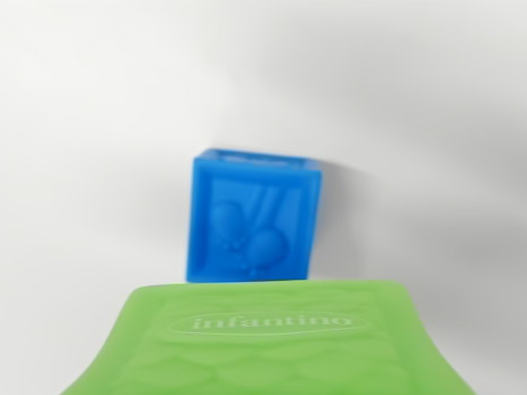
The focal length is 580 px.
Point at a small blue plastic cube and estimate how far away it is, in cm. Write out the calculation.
Location: (254, 200)
Opposite edges: (192, 214), (314, 222)
Size in pixels = √((314 − 192)² + (222 − 214)²) = 122 px
Real size ≈ 5.2 cm
Depth = focal length × real size / size in pixels = 580 × 5.2 / 122 = 24.7 cm
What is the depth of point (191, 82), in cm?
27.7
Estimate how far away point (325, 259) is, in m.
0.301
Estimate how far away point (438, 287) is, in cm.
30.5
